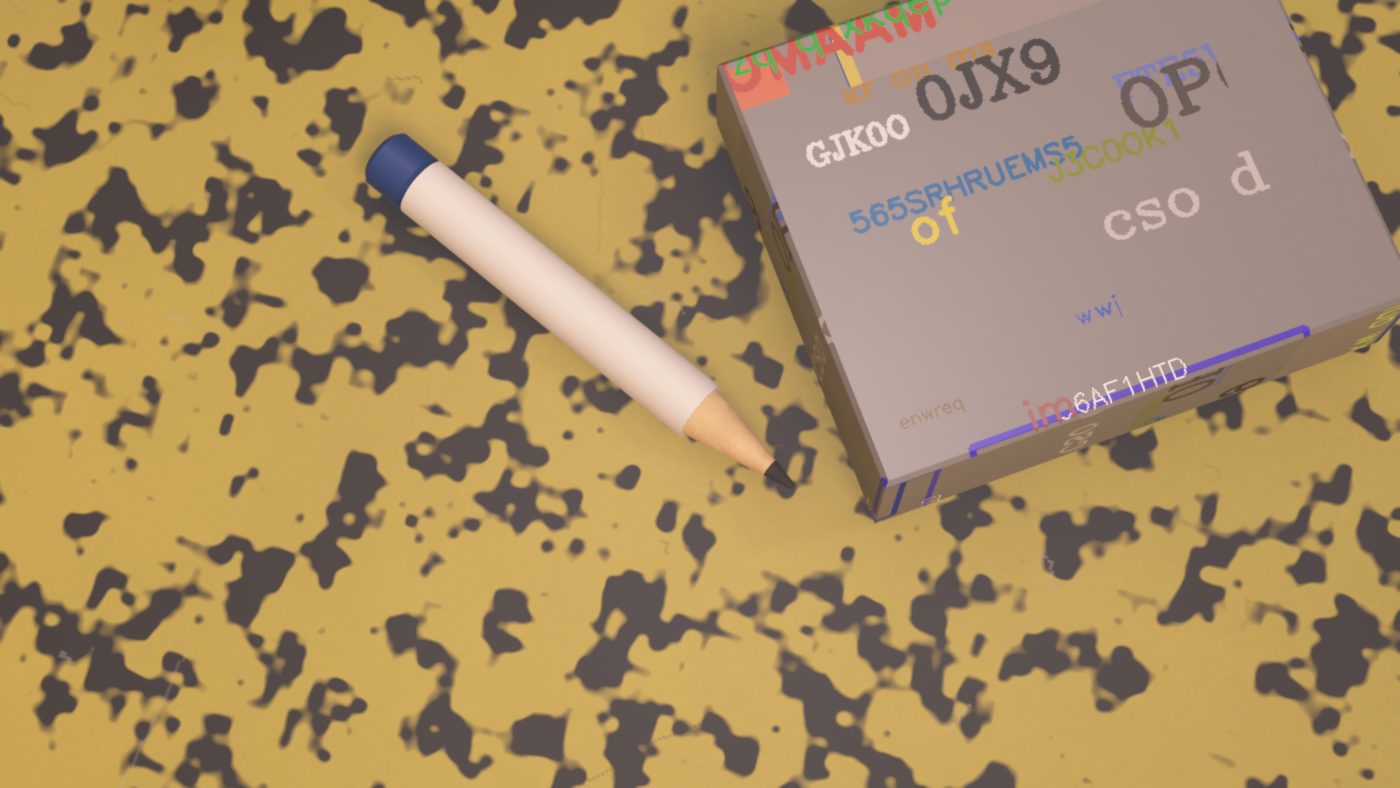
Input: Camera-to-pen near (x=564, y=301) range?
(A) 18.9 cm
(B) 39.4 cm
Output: B
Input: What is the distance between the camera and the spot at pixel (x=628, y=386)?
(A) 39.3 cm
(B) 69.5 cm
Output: A
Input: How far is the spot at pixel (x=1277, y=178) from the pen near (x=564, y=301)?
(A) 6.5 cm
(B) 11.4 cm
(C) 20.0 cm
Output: B
